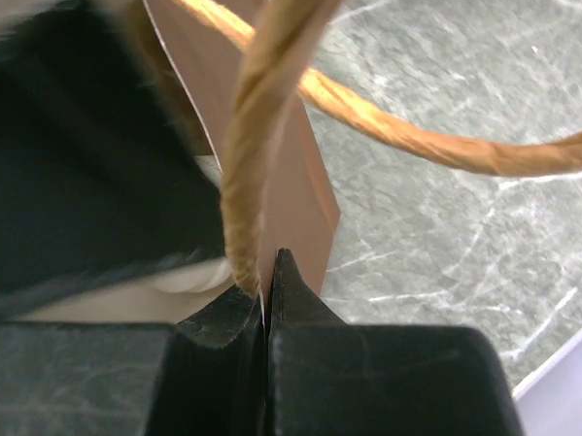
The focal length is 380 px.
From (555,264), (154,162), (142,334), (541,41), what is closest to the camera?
(142,334)

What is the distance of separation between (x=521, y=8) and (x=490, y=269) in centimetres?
26.4

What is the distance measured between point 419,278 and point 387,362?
0.387 m

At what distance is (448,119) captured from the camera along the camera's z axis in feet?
1.240

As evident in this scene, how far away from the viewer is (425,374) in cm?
3.2

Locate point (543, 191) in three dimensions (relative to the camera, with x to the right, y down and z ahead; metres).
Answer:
(0.263, -0.027, 0.395)

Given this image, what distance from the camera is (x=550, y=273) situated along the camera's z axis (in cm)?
40.6

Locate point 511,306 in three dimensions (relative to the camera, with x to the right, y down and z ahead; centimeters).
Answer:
(23.5, 9.4, 40.7)

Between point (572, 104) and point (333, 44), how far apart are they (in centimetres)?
25.4

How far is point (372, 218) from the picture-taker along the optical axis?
384 mm

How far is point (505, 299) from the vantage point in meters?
0.406

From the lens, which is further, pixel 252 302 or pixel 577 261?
pixel 577 261

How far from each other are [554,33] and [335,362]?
18.67 inches

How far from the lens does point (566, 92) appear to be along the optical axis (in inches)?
15.12

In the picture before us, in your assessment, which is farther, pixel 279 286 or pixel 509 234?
pixel 509 234

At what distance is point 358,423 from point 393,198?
36.8cm

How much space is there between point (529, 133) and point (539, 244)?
11.7 centimetres

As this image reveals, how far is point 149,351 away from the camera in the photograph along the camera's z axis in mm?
33

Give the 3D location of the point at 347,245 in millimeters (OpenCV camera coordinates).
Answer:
(56, 27, 385)

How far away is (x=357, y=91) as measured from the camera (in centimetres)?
36.8

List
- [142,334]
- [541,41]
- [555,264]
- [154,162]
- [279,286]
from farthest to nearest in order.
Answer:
[555,264], [541,41], [279,286], [154,162], [142,334]

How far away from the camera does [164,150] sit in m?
0.082
